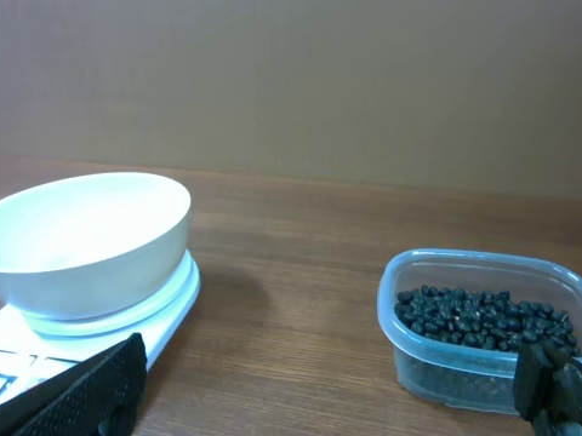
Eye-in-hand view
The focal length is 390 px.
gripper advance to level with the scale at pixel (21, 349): 15 centimeters.
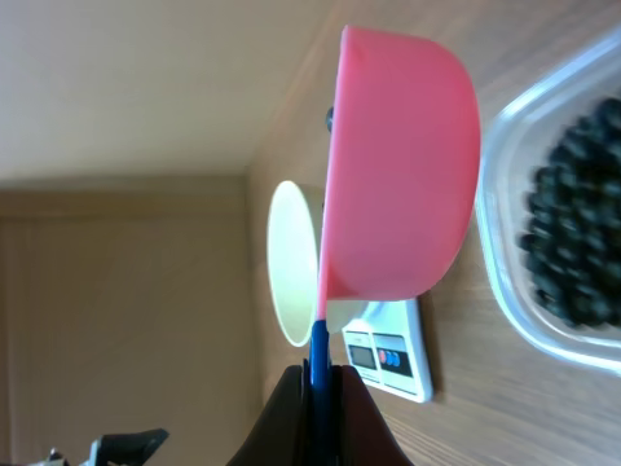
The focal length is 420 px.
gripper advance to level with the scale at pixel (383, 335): 27 centimeters.
